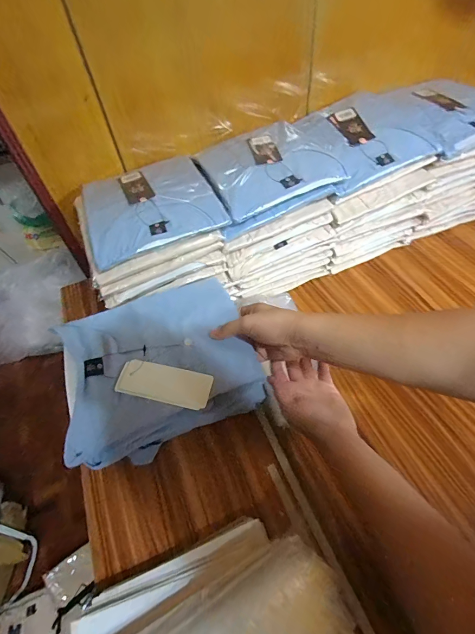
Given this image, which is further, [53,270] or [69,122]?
[53,270]

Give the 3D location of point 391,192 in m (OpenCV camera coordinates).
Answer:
(0.290, -0.234, 0.625)

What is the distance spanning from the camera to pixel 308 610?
29.8cm

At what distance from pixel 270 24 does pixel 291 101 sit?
0.132 m

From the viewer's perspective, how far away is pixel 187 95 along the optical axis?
2.142ft

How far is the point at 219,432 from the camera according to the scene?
0.528 meters

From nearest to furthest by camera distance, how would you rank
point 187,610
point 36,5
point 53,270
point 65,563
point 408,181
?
point 187,610
point 36,5
point 408,181
point 65,563
point 53,270

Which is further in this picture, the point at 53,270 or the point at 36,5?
the point at 53,270

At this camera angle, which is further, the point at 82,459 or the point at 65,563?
the point at 65,563

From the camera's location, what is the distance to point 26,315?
1.548 metres

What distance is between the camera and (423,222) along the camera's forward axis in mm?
715

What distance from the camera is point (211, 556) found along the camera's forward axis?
0.402 metres

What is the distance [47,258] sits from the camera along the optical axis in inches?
62.29

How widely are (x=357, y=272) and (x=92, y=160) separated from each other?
571 mm

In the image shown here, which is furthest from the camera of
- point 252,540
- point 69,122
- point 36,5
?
point 69,122

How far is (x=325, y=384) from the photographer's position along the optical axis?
49.0 centimetres

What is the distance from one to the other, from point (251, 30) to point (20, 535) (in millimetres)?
1478

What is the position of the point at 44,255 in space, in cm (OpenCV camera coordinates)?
(-91.8, -29.3, 158.1)

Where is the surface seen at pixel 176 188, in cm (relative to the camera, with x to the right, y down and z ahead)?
(-10.3, -21.5, 55.8)

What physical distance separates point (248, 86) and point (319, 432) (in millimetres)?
671

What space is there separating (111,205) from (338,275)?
1.551 ft

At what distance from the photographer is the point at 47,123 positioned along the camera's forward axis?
559 millimetres

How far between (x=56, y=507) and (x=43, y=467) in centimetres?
17.2
